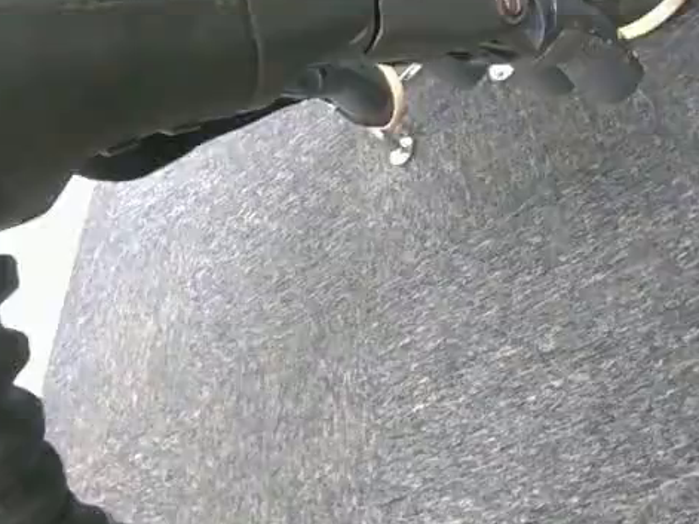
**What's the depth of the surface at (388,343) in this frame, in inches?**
Looks like 25.5 inches.

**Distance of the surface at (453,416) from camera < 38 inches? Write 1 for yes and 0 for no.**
1

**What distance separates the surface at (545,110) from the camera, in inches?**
Roughly 23.8 inches.

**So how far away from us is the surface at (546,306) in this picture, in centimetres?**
It's 53.0 centimetres away.

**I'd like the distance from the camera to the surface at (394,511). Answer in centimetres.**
About 57.5 centimetres from the camera.

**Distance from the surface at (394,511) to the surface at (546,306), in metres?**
roughly 0.234 metres

